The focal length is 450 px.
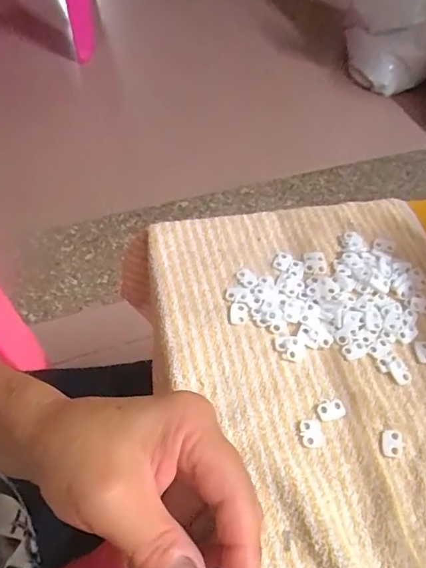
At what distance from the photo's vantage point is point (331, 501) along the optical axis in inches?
10.61

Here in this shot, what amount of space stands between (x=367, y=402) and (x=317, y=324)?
0.227ft

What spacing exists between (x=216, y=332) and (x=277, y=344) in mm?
47

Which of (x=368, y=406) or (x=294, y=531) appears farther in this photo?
(x=368, y=406)

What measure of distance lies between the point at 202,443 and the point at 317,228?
0.283 metres

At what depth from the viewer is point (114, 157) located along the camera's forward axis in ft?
5.937

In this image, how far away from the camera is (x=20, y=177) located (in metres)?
1.764

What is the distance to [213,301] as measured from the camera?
1.180 feet

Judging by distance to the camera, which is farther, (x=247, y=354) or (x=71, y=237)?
(x=71, y=237)

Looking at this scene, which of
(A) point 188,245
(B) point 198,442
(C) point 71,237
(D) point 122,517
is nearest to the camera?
(D) point 122,517

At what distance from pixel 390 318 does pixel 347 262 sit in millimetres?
62

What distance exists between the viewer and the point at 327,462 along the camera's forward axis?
286 mm

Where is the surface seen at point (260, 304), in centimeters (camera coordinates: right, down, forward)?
(3.8, 1.7, 35.5)

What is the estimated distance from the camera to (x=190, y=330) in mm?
343

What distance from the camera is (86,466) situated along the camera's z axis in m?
0.164

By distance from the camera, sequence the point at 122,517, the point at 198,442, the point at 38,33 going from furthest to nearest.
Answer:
1. the point at 38,33
2. the point at 198,442
3. the point at 122,517

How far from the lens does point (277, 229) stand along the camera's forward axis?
41.1 cm

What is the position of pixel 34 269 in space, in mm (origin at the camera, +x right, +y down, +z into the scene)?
(-385, -28, 989)

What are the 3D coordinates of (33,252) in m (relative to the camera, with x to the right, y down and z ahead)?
(-0.395, -0.065, 1.012)

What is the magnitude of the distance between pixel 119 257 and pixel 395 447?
81.5 cm

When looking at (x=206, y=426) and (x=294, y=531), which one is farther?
(x=294, y=531)

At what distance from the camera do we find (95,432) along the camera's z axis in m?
0.174

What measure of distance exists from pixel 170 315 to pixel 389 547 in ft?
0.705
